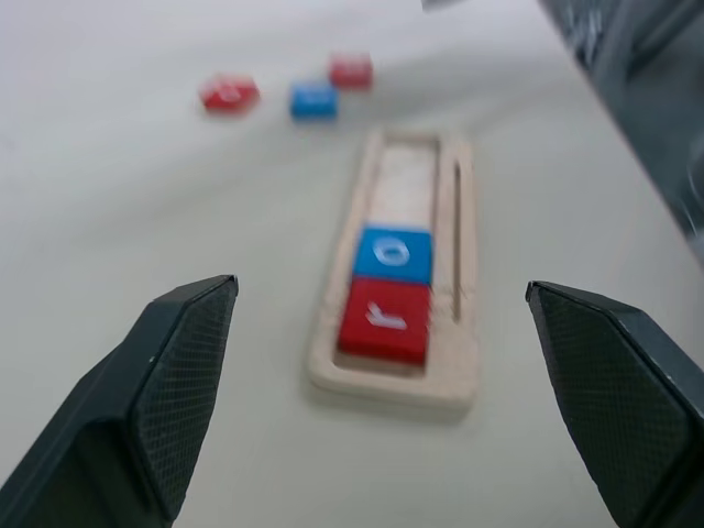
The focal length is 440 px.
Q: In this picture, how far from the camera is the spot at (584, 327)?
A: approximately 7.8 centimeters
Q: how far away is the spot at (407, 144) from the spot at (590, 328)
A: approximately 16.9 centimeters
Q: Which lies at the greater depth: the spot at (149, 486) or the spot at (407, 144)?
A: the spot at (407, 144)
